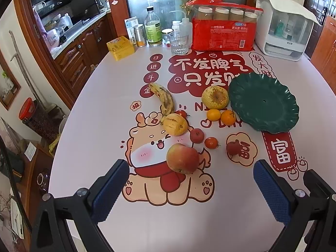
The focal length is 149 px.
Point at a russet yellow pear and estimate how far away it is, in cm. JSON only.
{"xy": [215, 97], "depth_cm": 37.3}
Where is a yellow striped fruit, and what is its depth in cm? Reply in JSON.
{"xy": [176, 124], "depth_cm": 32.8}
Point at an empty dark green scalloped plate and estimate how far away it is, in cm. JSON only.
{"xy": [263, 102], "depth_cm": 41.4}
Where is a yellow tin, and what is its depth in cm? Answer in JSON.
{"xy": [121, 47], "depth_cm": 57.0}
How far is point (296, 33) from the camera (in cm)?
46.6
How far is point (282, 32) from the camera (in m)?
0.485
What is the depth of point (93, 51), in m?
1.397
